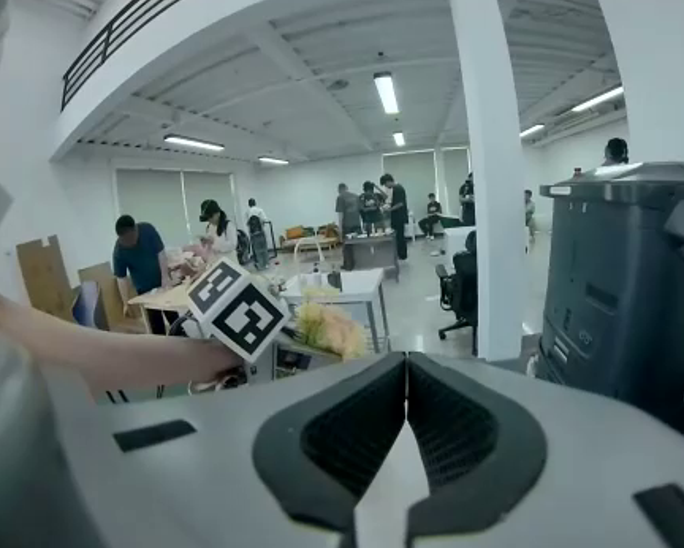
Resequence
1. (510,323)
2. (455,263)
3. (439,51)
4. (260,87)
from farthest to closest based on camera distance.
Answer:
(260,87)
(439,51)
(455,263)
(510,323)

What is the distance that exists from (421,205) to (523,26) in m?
3.77

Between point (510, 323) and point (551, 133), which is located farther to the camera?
point (551, 133)

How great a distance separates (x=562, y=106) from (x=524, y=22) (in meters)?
2.96

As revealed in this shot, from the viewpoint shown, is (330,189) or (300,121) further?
(330,189)

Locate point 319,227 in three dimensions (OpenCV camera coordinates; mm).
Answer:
(-539, -1041, 5461)

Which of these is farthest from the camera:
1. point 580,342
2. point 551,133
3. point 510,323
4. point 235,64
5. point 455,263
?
point 551,133

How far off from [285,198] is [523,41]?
5.21m

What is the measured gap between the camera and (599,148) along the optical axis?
2.41m

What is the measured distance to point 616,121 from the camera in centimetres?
182.8

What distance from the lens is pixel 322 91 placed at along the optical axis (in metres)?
2.69

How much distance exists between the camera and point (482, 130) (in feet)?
2.84

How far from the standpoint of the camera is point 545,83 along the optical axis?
197.0cm

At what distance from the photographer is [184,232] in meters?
5.48

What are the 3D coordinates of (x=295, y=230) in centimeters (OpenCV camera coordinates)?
(-110.1, -98.4, 561.8)

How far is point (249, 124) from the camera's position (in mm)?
3766

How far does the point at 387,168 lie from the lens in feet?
15.24

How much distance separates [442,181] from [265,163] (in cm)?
406.0

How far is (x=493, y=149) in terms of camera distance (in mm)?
876

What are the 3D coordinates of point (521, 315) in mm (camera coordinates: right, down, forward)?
(982, 277, 1108)

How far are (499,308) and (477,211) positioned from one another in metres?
0.56

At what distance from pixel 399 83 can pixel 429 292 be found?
2965mm
